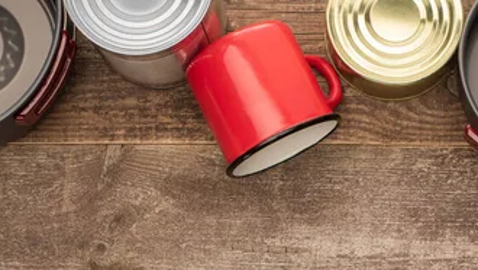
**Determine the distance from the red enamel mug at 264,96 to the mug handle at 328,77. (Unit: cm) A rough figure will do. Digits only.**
6

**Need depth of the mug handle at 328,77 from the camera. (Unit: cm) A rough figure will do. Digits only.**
91

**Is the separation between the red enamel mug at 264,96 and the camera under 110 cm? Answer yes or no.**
yes

